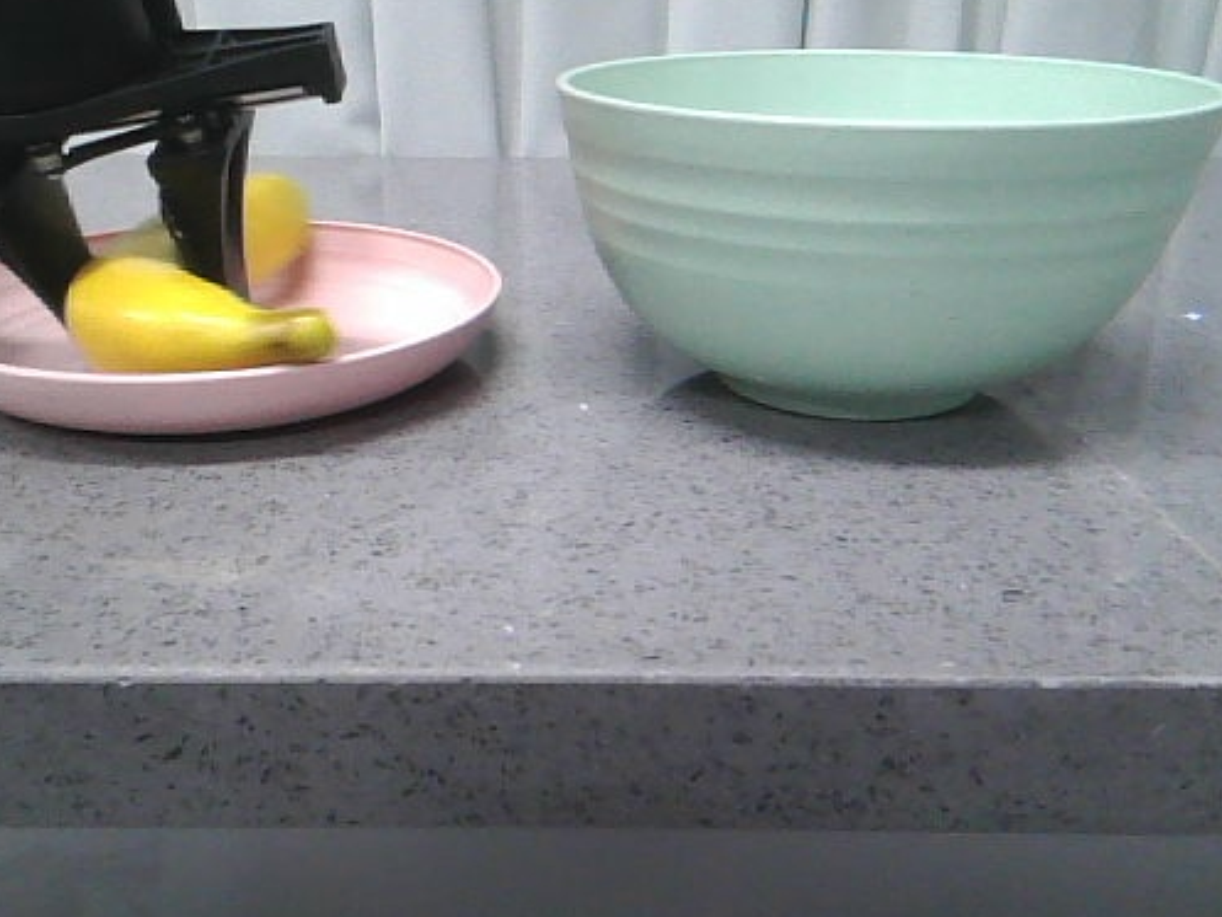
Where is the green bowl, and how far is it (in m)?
(819, 234), 0.307 m
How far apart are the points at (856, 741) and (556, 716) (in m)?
0.064
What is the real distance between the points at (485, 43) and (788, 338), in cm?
55.8
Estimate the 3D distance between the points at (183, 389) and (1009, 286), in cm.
22.2
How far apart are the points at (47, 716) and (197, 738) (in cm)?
3.2
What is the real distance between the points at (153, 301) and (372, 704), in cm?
15.5
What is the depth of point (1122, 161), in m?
0.301
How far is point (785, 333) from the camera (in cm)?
33.1
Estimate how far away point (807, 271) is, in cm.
31.4
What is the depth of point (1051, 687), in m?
0.250
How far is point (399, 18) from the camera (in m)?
0.794
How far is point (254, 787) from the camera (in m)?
0.261
